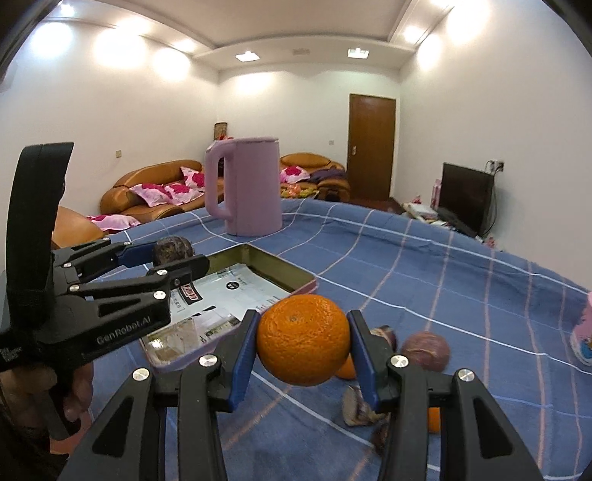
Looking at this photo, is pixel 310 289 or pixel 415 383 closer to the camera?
pixel 415 383

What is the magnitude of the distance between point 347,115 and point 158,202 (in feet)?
11.623

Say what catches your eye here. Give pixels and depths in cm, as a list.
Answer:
- tablecloth (433, 283): 33.3 cm
- orange (304, 340): 9.0 cm
- loose fruit (425, 351): 16.0 cm

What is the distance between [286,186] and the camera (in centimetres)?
318.2

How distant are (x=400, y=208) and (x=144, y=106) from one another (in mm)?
4362

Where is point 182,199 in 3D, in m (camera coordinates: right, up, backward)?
(-1.261, 0.470, -2.373)

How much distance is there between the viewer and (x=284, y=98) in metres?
3.907

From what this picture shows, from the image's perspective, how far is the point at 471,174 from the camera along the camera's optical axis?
1319 mm

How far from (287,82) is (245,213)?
14.611 feet

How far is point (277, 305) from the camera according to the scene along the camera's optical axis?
110mm

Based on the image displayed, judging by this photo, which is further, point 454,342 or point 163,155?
point 163,155

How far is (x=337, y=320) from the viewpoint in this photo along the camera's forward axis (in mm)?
99

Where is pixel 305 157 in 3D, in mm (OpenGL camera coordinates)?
(156, 1467, -3960)

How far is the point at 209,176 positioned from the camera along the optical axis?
429mm

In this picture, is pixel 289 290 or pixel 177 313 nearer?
pixel 177 313

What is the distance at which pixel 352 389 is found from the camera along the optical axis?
14.8 cm

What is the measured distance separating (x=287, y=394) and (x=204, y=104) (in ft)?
15.628

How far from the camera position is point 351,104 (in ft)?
12.423
